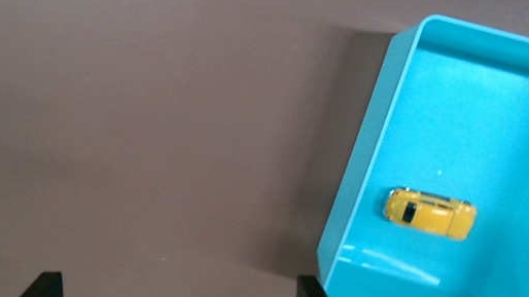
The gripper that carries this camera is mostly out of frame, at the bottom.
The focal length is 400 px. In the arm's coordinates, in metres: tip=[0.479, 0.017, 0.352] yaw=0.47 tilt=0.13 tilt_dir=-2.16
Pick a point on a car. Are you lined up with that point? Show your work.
Car: pixel (429, 214)
Going straight down, the gripper lands at: (228, 136)
Gap right in the image: about 0.243 m
Gap up in the image: about -0.089 m
Image right, in the arm's axes = (cos(yaw), sin(yaw)) = (cos(0.47), sin(0.47)) = (0.892, 0.453)
Image up, in the arm's axes = (-sin(yaw), cos(yaw)) = (-0.453, 0.892)
Move = gap right * image right + gap up * image up = 0.243 * (0.892, 0.453) + (-0.089) * (-0.453, 0.892) = (0.257, 0.031) m
Target = tip + move = (0.479, 0.017) + (0.257, 0.031) = (0.736, 0.048) m
Distance to move = sqrt(0.257^2 + 0.031^2) = 0.259 m
Lined up (within 0.02 m)? 0.259 >= 0.02, so no
